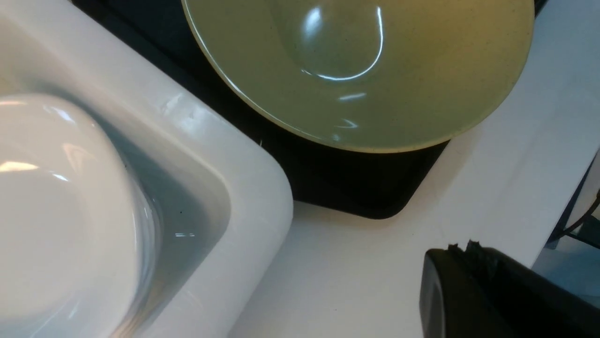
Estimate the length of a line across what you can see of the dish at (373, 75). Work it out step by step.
Physical size ≈ 17.2 cm
Opposite edges: (220, 76), (518, 76)
Size in the image = 518 - 220 = 298 px
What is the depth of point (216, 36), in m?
0.26
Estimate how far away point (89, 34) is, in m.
0.17
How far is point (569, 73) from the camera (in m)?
0.37
